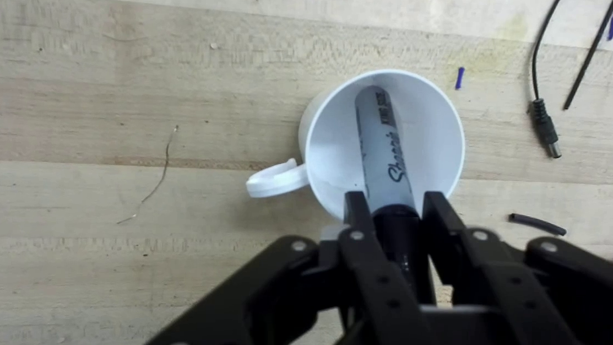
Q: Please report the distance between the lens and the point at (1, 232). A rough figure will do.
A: Approx. 25 centimeters.
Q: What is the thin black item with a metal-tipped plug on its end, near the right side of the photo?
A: A power cable with a barrel connector
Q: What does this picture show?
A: A black robotic gripper holds a grey Sharpie marker at a white cup on a wooden surface, with bits of wire and a black cable lying around.
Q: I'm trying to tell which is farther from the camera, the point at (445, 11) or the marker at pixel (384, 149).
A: The point at (445, 11).
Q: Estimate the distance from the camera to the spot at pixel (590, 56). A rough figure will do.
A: Approx. 27 centimeters.
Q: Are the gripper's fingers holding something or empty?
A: The gripper's fingers are holding something.
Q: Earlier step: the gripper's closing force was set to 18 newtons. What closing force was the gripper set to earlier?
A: 18 newtons
